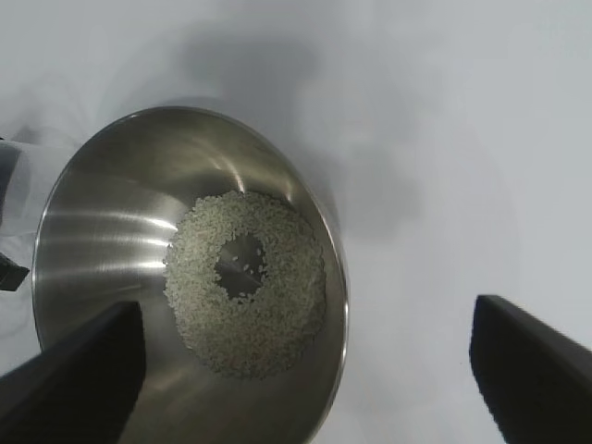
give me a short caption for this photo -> a metal bowl holding a ring of rice-like grains on a white surface.
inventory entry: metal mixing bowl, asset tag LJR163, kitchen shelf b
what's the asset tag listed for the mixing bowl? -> the asset tag is LJR163.
Tell me the distance from the viewpoint to the rice at (246, 287). (Unit: cm) Return JSON. -> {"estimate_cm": 31.0}
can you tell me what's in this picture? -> a shiny metal bowl sits on a pale surface with a ring of small pale grains inside it, and dark blurry shapes show at the bottom corners.
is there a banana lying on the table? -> no, there's no banana in view.
From the camera's point of view, is pixel (45, 154) more than 20 cm away? Return JSON. -> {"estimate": true}
